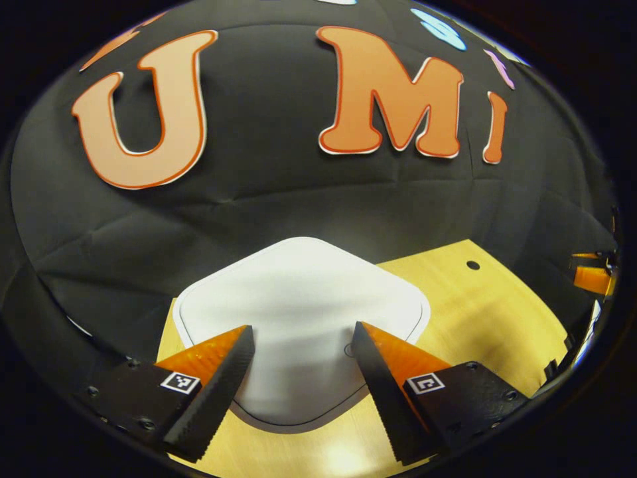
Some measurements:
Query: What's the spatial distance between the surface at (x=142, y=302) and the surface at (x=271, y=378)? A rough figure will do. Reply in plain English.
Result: The distance of the surface at (x=142, y=302) from the surface at (x=271, y=378) is about 54 centimetres.
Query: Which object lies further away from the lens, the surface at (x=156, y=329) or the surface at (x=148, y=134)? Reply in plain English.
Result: Between the surface at (x=156, y=329) and the surface at (x=148, y=134), the one lying at greater depth is the surface at (x=156, y=329).
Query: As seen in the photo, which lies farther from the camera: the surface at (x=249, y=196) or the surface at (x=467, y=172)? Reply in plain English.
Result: Of the surface at (x=249, y=196) and the surface at (x=467, y=172), the camera is farther from the surface at (x=467, y=172).
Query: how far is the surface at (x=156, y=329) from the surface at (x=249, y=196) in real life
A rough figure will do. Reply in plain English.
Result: The distance of the surface at (x=249, y=196) from the surface at (x=156, y=329) is about 57 centimetres.
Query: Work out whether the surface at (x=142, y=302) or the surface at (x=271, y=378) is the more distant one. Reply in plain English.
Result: Between the surface at (x=271, y=378) and the surface at (x=142, y=302), the one that lies farther from the camera is the surface at (x=142, y=302).
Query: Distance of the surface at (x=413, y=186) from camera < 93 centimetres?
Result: Yes.
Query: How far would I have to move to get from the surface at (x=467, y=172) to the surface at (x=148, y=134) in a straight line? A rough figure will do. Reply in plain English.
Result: The distance separating the surface at (x=467, y=172) and the surface at (x=148, y=134) is roughly 73 centimetres.
